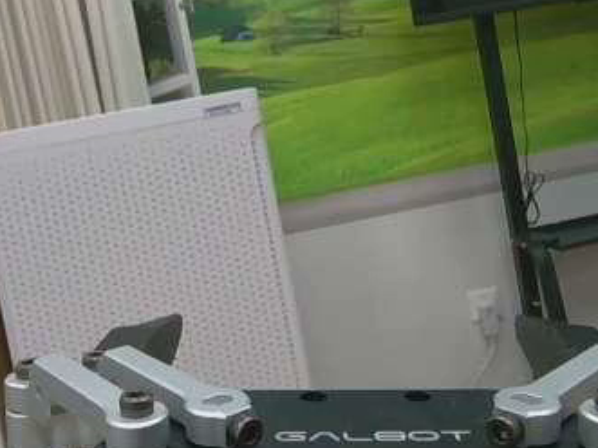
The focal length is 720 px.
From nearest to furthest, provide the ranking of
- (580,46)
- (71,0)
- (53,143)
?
(53,143)
(71,0)
(580,46)

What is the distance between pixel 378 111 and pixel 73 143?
0.852 meters

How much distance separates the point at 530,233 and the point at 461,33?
0.558 m

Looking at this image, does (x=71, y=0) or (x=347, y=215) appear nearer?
(x=71, y=0)

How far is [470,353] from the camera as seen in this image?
1.990 metres

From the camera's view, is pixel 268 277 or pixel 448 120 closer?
pixel 268 277

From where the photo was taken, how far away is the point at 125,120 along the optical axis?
4.369 feet

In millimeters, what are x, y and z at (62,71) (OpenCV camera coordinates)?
(-560, -363, 1670)

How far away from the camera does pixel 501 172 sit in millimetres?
1812

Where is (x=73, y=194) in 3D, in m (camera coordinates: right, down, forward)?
(-0.425, -0.058, 1.350)

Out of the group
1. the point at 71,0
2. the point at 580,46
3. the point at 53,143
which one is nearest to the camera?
the point at 53,143

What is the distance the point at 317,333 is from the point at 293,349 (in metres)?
0.539

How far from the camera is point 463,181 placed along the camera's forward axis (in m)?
1.923

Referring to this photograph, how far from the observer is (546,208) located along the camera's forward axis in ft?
6.390

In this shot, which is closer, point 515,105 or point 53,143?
point 53,143

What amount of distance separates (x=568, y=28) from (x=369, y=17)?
0.547m

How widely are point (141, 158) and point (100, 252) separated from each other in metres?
0.195

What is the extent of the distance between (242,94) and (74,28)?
57.7cm

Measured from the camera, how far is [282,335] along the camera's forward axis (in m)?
1.414

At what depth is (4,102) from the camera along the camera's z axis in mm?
1667

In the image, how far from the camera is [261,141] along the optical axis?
1.367 m

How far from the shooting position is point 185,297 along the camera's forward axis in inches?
54.69

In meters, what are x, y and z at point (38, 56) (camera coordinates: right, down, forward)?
(-0.614, -0.396, 1.663)
